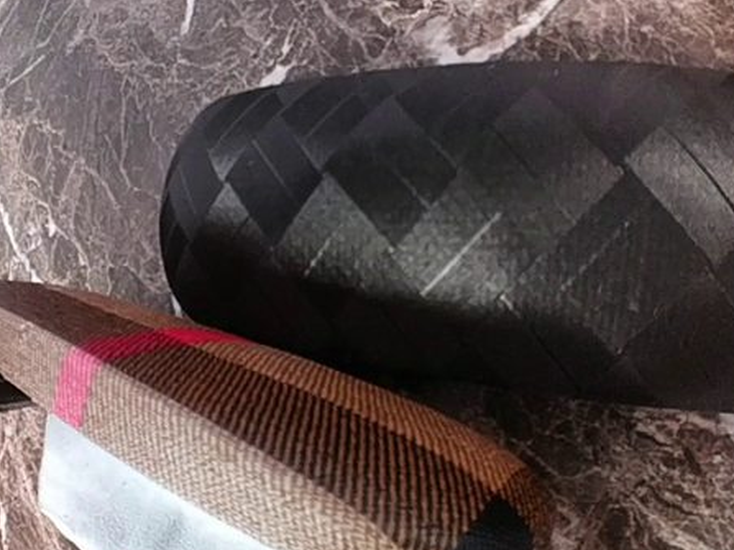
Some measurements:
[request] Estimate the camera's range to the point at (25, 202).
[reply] 23.8 centimeters.
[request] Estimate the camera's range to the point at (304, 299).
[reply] 11.1 centimeters.
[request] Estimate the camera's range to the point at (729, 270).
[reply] 7.4 centimeters.
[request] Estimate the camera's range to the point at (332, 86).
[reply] 11.0 centimeters.
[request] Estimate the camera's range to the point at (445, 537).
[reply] 6.1 centimeters.
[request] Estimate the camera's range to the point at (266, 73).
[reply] 17.0 centimeters.
